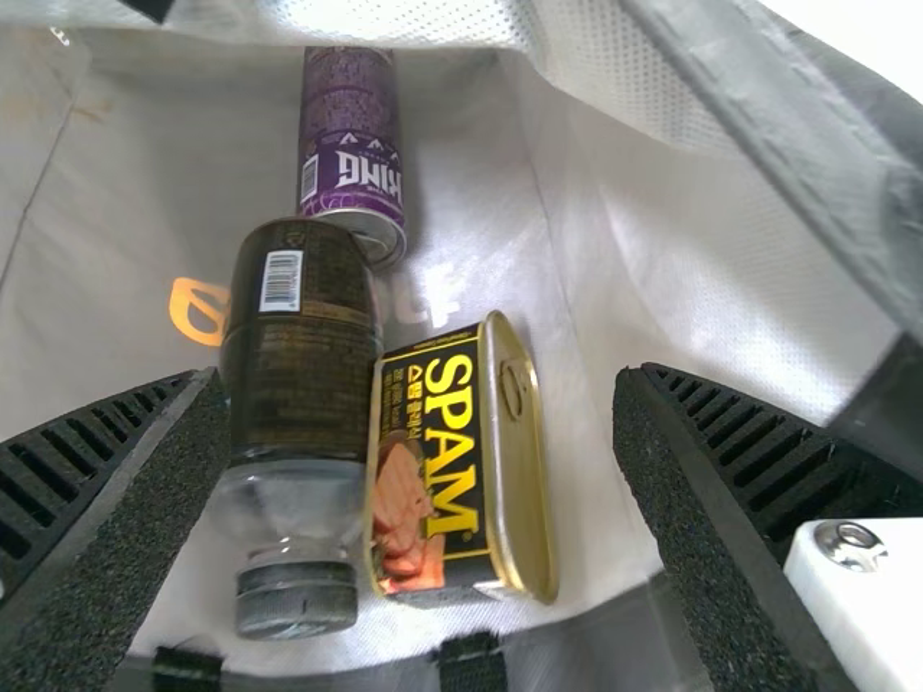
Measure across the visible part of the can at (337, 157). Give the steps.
Physical span ~ 4.7 cm
Endpoints: (299, 160), (398, 154)
Span in the image = sqrt((398 - 299)**2 + (160 - 154)**2) = 99 px
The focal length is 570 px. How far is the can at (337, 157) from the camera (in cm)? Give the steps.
Depth = focal length * physical span / span in the image = 570 * 4.7 / 99 = 27.1 cm
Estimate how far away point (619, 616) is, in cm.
23.1
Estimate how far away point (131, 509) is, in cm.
7.8
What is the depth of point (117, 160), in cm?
32.1
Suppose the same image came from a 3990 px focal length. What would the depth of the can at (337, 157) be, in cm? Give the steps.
Depth = focal length * physical span / span in the image = 3990 * 4.7 / 99 = 189.4 cm
